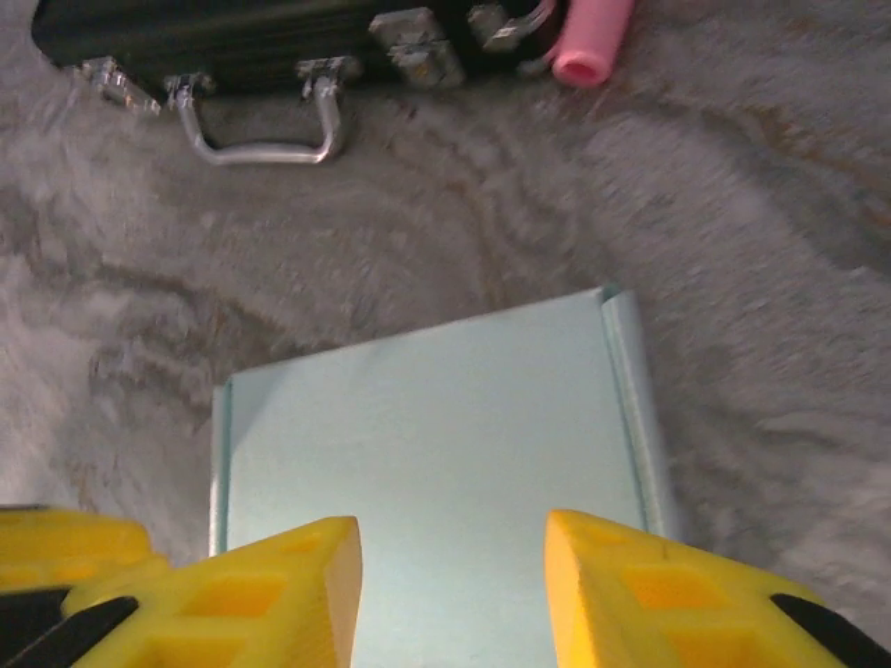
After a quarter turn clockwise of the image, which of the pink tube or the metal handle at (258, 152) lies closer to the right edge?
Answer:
the pink tube
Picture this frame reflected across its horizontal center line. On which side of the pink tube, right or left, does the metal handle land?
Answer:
left
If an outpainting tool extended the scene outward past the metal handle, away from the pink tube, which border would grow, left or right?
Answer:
left
